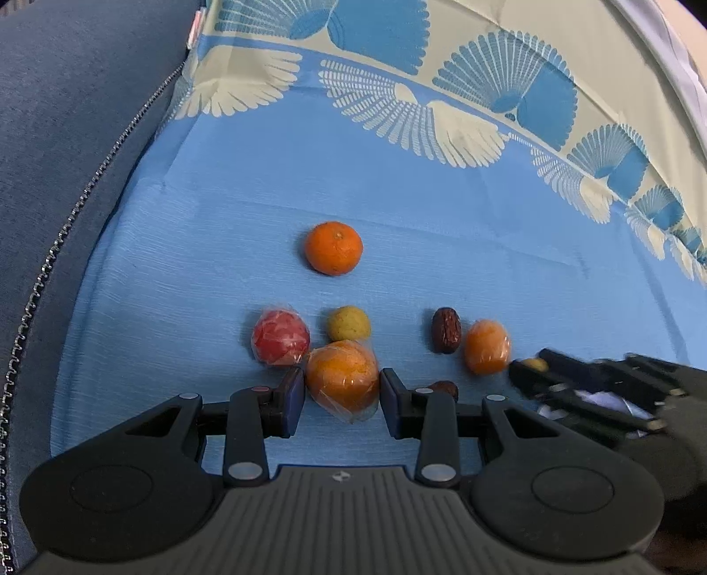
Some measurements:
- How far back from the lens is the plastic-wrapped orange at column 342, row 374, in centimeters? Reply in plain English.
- Measured from the camera, the plastic-wrapped orange at column 342, row 374 is 14 centimeters away.
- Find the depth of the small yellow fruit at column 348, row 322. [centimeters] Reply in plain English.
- The estimated depth of the small yellow fruit at column 348, row 322 from the camera is 19 centimeters.
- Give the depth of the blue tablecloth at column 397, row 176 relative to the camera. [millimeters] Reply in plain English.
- In this image, the depth of the blue tablecloth at column 397, row 176 is roughly 299 millimeters.
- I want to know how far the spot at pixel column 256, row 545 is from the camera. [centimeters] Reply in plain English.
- The spot at pixel column 256, row 545 sits 4 centimeters from the camera.
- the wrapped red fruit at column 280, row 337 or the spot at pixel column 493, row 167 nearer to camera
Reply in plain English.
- Out of the wrapped red fruit at column 280, row 337 and the spot at pixel column 493, row 167, closest to the camera is the wrapped red fruit at column 280, row 337.
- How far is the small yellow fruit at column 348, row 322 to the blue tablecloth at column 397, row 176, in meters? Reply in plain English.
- The segment joining the small yellow fruit at column 348, row 322 and the blue tablecloth at column 397, row 176 has a length of 0.18 meters.
